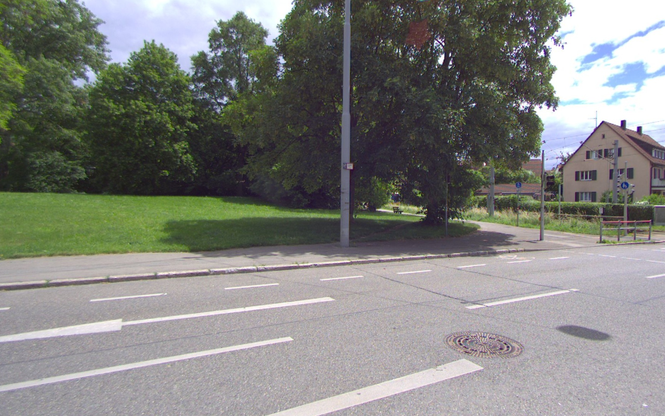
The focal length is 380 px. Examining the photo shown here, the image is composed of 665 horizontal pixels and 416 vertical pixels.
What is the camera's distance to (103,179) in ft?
119

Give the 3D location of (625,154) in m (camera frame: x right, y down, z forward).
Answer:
(38.16, -6.72, 47.45)

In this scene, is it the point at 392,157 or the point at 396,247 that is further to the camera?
the point at 392,157

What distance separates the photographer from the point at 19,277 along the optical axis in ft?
23.0

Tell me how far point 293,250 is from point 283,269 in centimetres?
234

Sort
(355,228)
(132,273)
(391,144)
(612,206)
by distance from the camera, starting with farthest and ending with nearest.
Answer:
(612,206) → (355,228) → (391,144) → (132,273)

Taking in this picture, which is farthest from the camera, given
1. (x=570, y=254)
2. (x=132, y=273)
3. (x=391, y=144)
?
(x=391, y=144)

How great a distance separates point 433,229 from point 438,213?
4.20 m

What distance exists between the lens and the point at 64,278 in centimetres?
717

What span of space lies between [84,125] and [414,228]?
103 ft

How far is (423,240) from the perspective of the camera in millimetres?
14051

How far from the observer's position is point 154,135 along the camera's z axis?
38.4m

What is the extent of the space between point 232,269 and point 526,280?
630 cm

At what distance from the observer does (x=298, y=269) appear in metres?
8.93

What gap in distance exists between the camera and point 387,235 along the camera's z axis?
49.7 feet

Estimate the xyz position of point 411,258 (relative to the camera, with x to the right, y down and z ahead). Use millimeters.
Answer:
(2289, 1405, 10774)

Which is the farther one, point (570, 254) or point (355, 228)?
point (355, 228)

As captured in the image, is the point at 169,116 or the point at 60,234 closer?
the point at 60,234

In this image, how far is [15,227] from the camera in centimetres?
1338

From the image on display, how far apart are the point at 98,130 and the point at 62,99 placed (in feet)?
35.0

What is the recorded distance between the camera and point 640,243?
15.4m

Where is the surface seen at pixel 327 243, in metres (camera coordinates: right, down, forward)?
(-0.17, 1.13, 12.54)

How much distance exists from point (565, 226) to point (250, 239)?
19432 millimetres
